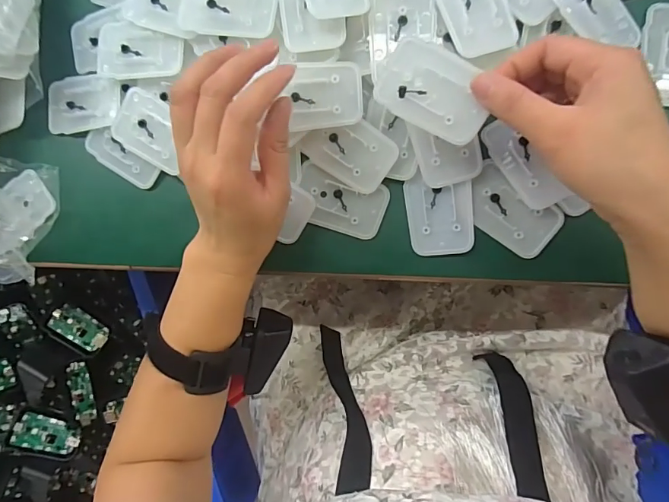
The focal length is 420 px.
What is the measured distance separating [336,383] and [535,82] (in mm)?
275

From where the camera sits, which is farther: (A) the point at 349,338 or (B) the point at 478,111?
(A) the point at 349,338

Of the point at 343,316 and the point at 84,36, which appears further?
the point at 343,316

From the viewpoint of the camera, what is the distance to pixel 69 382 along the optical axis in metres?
0.444

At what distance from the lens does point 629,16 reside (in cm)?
29.4

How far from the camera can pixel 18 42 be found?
0.935ft

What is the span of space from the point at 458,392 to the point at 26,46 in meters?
0.429

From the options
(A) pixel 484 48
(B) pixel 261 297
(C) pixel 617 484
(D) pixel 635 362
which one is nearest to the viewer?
(D) pixel 635 362

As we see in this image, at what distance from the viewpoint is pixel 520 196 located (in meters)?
0.304

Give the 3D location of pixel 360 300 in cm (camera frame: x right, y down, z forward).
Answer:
(2.7, 5.3, 47.3)

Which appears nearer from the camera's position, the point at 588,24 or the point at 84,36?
the point at 588,24

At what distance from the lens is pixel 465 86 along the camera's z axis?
0.830ft

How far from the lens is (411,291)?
459mm

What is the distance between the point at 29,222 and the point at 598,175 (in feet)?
1.273

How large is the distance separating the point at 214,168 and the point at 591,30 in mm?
264

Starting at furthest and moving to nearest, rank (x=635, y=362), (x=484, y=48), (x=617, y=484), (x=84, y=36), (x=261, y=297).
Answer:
1. (x=261, y=297)
2. (x=617, y=484)
3. (x=84, y=36)
4. (x=484, y=48)
5. (x=635, y=362)

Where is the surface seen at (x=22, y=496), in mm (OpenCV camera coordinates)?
(-342, 268, 455)

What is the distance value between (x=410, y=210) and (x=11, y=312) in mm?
445

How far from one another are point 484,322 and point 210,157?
12.78 inches

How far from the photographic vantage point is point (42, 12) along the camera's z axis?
1.017 feet

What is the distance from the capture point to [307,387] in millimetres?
443

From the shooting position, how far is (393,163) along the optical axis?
0.303m

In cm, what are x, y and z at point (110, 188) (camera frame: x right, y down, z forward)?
(-18.0, -5.0, 32.8)
